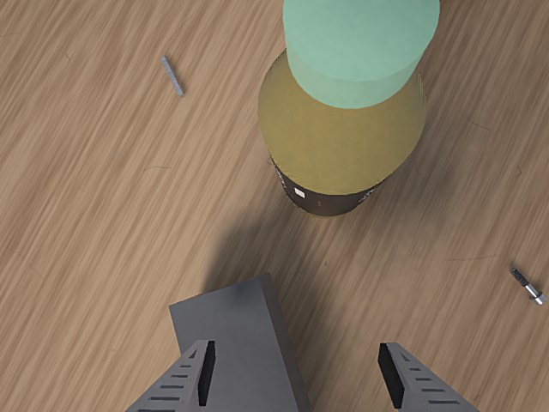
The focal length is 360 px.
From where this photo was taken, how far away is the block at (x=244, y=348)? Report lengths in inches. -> around 6.4 in
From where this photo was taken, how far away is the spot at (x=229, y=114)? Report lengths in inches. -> around 9.1 in
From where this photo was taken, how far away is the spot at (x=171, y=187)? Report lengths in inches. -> around 9.0 in
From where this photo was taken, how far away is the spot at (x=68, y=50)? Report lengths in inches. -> around 9.8 in
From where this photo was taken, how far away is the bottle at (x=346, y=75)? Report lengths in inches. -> around 2.7 in
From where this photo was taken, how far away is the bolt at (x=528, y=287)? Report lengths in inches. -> around 7.6 in
